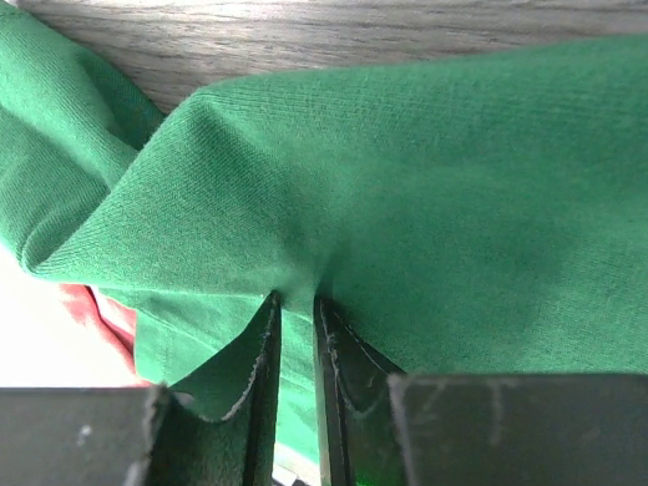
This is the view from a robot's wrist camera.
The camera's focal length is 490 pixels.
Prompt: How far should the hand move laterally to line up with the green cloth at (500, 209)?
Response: 3.7 centimetres to the right

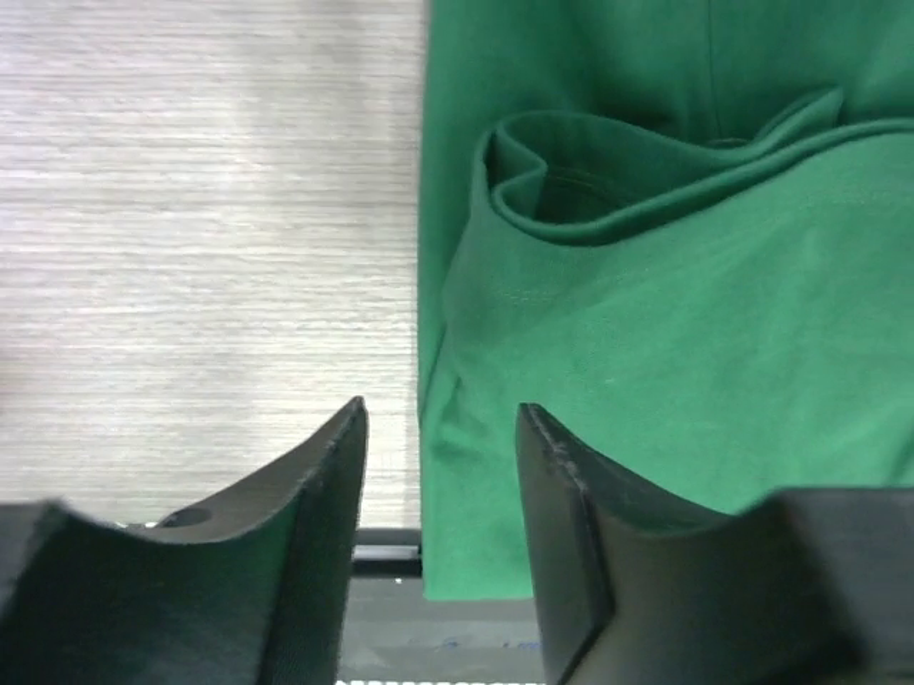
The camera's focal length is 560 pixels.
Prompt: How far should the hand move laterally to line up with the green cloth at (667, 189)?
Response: 6.6 centimetres to the right

